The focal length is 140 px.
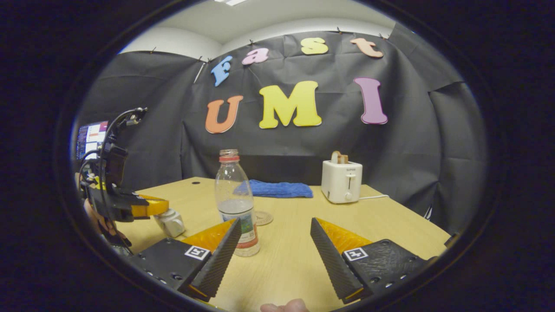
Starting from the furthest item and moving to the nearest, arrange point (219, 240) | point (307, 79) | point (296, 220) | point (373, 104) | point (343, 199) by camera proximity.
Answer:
1. point (307, 79)
2. point (373, 104)
3. point (343, 199)
4. point (296, 220)
5. point (219, 240)

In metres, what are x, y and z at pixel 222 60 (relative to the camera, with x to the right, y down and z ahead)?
(-0.596, -1.182, 1.013)

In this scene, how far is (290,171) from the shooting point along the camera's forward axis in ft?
2.373

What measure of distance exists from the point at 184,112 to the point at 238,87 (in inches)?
26.42

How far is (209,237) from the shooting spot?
0.283ft

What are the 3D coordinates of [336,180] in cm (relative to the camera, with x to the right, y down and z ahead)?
(19.7, 8.3, 44.3)

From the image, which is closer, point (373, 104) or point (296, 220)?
point (296, 220)

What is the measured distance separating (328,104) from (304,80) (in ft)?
0.777

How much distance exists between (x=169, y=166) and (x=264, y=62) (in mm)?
1226

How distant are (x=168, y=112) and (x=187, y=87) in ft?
1.398

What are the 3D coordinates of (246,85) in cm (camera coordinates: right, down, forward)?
(-22.7, -59.9, 84.4)

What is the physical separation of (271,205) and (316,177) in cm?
31.6

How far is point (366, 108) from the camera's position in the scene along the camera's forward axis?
1.720 feet

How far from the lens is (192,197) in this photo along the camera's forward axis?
50.6cm

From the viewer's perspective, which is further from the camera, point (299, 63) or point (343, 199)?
point (299, 63)

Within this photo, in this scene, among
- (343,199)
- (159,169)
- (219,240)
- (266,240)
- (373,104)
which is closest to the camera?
(219,240)

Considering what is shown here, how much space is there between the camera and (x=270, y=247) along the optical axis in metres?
0.235

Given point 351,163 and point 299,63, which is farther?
point 299,63

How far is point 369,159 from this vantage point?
57.1 centimetres

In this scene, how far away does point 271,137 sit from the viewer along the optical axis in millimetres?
748

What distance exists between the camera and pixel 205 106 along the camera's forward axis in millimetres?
991

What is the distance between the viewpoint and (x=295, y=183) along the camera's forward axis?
27.50 inches

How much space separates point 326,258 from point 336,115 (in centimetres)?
68.5
